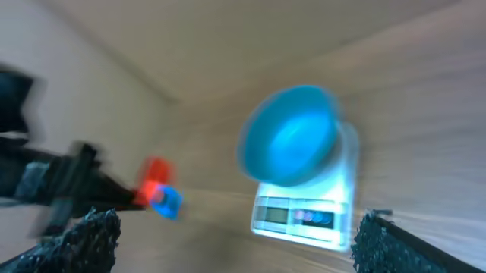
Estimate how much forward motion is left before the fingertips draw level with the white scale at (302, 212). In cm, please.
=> The white scale at (302, 212): 21.9 centimeters.
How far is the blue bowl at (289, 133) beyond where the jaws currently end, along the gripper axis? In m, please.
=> About 0.335 meters, forward only.
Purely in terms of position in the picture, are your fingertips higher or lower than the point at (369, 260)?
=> The fingertips are higher in the picture.
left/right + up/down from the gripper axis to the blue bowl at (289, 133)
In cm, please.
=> Aligning the claw with the blue bowl at (289, 133) in gripper coordinates takes 8.5 centimeters right and 11.2 centimeters down.
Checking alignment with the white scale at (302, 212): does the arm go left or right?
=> For the white scale at (302, 212), it's right.
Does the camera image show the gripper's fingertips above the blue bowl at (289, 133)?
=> No.
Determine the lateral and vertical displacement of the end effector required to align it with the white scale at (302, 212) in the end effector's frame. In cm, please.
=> It's 9.2 centimeters right and 19.0 centimeters down in the gripper's frame.
